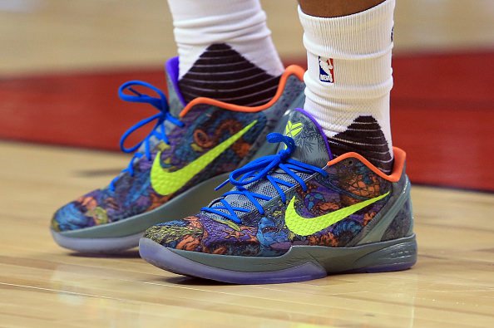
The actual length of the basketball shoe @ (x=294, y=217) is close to 300 millimeters.
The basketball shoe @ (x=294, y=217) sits 1590 millimeters from the camera.
